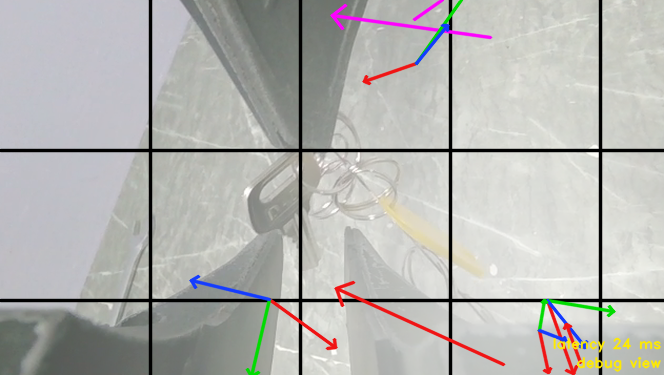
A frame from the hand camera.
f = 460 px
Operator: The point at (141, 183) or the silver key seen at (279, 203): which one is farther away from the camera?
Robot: The point at (141, 183)
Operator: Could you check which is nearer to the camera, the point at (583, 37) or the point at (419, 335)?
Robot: The point at (419, 335)
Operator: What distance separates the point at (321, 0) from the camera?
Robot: Around 0.111 m
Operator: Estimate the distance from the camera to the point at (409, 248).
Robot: Around 0.363 m
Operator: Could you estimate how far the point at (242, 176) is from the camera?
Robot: Around 0.525 m
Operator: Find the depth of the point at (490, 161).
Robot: Around 0.352 m
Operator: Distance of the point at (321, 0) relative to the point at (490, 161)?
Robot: Around 0.273 m
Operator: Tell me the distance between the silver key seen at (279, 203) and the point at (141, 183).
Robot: Around 0.592 m
